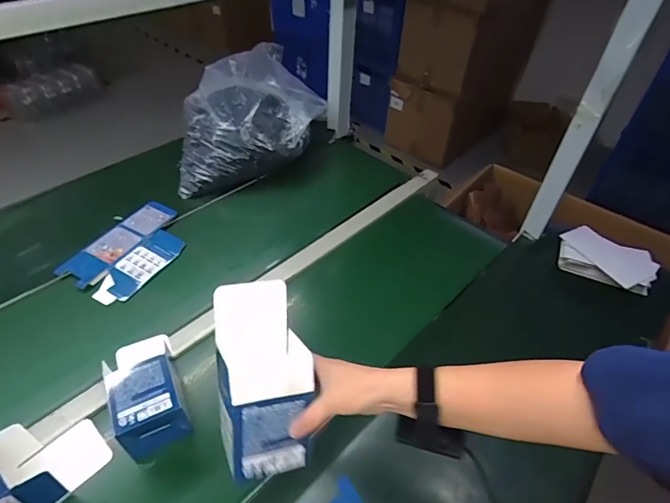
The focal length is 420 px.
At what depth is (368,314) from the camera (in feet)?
2.882

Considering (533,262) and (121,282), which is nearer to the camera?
(121,282)

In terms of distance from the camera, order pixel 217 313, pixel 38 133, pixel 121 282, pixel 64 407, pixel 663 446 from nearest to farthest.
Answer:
pixel 663 446 → pixel 217 313 → pixel 64 407 → pixel 121 282 → pixel 38 133

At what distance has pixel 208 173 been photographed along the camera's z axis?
2.964 ft

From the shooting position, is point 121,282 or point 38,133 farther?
point 38,133

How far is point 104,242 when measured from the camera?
0.807m

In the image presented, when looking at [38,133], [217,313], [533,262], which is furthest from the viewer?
[38,133]

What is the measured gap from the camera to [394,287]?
881 millimetres

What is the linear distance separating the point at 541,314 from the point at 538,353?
79 millimetres

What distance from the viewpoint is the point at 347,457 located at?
26.36 inches

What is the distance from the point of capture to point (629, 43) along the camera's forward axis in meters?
0.637

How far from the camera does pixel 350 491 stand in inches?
21.37

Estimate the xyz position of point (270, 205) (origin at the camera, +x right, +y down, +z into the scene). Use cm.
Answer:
(-16.6, -11.8, 108.1)

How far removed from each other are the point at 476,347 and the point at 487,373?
443 mm

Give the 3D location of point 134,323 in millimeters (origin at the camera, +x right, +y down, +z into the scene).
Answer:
(-340, 122, 708)

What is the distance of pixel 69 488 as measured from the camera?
528mm

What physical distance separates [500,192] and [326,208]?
2.136 ft

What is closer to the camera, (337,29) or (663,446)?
(663,446)

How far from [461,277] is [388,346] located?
0.693 ft

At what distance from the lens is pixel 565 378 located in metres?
0.382

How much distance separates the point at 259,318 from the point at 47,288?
503 millimetres

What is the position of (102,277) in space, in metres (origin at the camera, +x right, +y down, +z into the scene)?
(-0.422, 0.046, 0.758)

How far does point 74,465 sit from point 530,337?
30.79 inches
